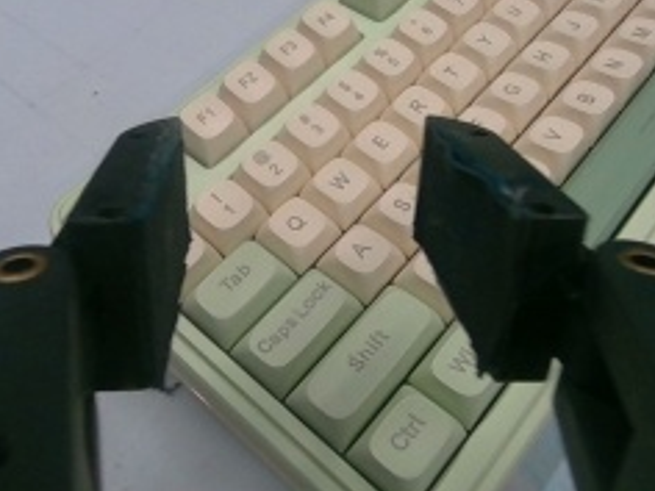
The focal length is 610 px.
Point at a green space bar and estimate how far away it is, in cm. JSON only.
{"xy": [634, 151], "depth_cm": 17.0}
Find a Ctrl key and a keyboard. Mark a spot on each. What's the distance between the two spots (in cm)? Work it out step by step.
Ctrl key: at (401, 453), depth ≈ 13.1 cm
Keyboard: at (584, 12), depth ≈ 20.8 cm
Offset in the image plane ≈ 14.5 cm
Depth offset = 20.8 - 13.1 = 7.7 cm
Distance = sqrt(offset in the image plane^2 + depth offset^2) = sqrt(14.5^2 + 7.7^2) = 16.4 cm
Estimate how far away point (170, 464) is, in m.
0.163
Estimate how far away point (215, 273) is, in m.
0.159
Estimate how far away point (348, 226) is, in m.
0.170
